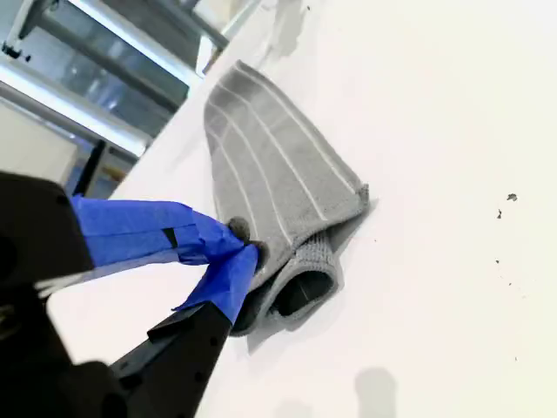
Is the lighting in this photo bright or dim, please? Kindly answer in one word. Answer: Bright
Depth-wise, the spot at pixel (293, 38) or the spot at pixel (336, 280): which comes first? Answer: The spot at pixel (336, 280)
Guess how far the towel at (278, 165) is from the lens. Answer in cm. Answer: 28.7 cm
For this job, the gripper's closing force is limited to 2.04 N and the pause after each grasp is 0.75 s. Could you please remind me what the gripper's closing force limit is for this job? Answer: 2.04 N
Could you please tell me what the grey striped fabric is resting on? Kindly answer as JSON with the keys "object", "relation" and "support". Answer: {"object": "grey striped fabric", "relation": "on", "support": "white tabletop"}
How long would a straight line from the towel at (278, 165) to the spot at pixel (499, 365) be in cm? Answer: 19.0 cm
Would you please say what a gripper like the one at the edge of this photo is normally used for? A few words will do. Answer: Grasping and holding objects
